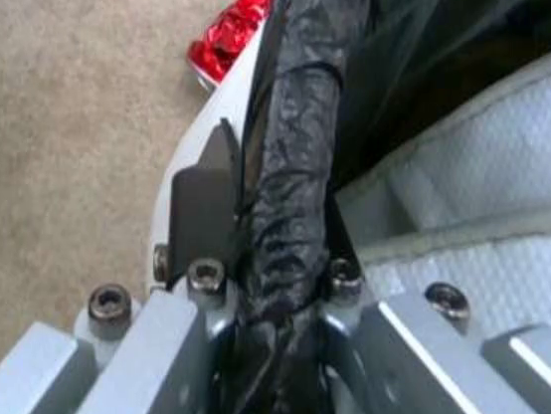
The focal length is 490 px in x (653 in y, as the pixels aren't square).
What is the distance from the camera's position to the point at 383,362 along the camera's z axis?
0.302 ft

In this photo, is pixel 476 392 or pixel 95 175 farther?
pixel 95 175

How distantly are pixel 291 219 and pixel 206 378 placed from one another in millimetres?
30

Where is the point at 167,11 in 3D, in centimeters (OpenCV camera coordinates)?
(-11.9, -16.1, 51.3)

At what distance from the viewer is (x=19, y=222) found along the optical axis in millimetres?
394

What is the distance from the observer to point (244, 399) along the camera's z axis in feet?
0.322

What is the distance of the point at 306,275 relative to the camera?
104 mm

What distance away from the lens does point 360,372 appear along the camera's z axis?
0.099 metres

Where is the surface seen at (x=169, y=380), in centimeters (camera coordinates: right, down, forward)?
(-1.7, 2.1, 7.7)

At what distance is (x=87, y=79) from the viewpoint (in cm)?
45.6

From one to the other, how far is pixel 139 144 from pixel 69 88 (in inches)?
3.23

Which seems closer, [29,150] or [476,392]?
[476,392]

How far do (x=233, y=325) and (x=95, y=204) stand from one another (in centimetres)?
35.8

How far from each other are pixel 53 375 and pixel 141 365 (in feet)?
0.046

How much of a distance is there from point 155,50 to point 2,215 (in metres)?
0.199

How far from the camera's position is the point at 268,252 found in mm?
104

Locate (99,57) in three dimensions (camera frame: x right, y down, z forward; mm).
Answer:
(-179, -114, 468)

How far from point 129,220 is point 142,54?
14.0 cm

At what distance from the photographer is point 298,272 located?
0.340 ft

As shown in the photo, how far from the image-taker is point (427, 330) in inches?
3.44
